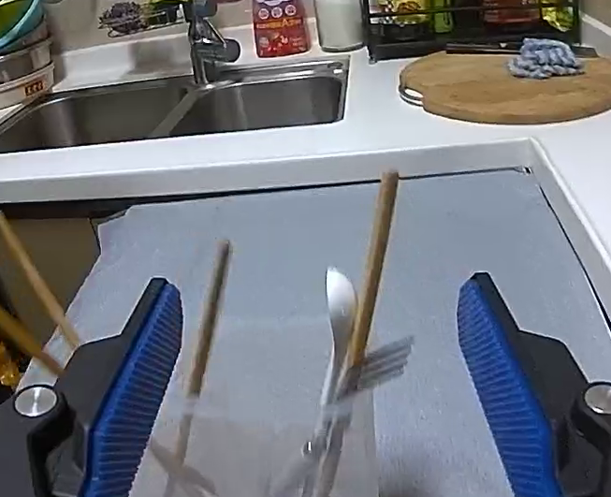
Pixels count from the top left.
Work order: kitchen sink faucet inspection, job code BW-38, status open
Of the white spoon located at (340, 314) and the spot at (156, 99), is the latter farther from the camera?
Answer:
yes
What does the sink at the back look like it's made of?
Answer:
Stainless steel
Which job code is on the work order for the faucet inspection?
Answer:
BW-38
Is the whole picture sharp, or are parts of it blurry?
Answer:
Parts are blurry, especially the utensils
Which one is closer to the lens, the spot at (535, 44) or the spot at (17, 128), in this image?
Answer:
The spot at (535, 44) sits closer.
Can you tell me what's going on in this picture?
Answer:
A gripper with two blue ridged pads is held over a grey surface in a kitchen, with sticks and cutlery standing in a clear container between the pads and a sink behind.
